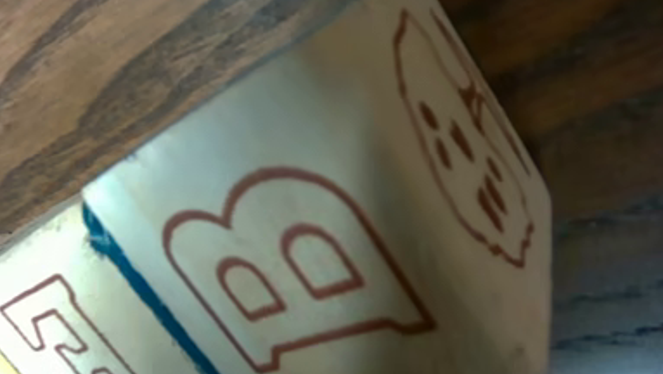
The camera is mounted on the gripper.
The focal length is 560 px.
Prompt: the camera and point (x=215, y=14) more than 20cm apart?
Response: Nope

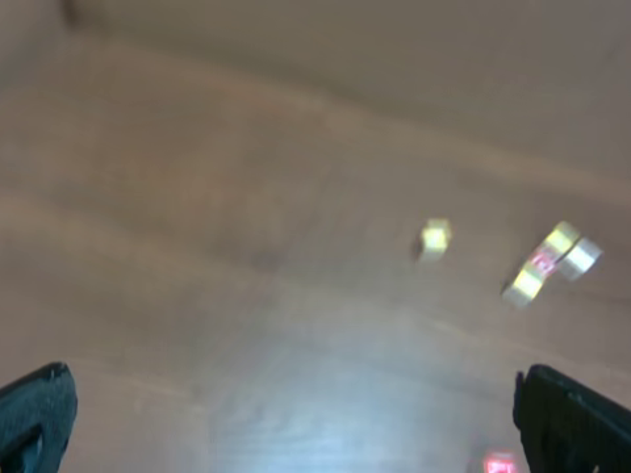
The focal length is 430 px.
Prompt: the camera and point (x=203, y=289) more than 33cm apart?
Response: Yep

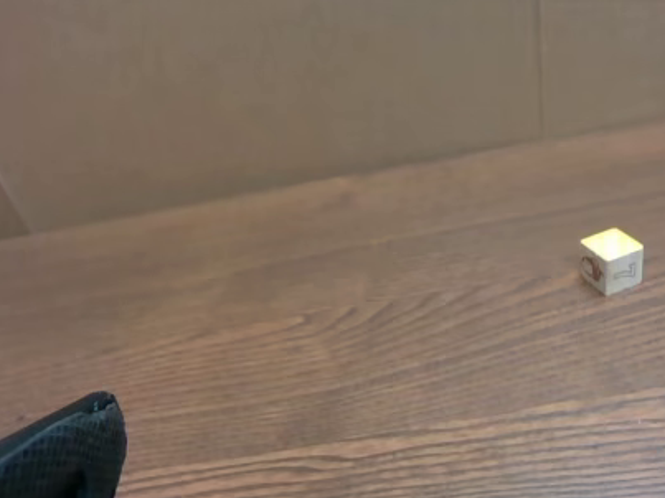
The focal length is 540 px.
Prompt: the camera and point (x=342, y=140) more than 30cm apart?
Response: Yep

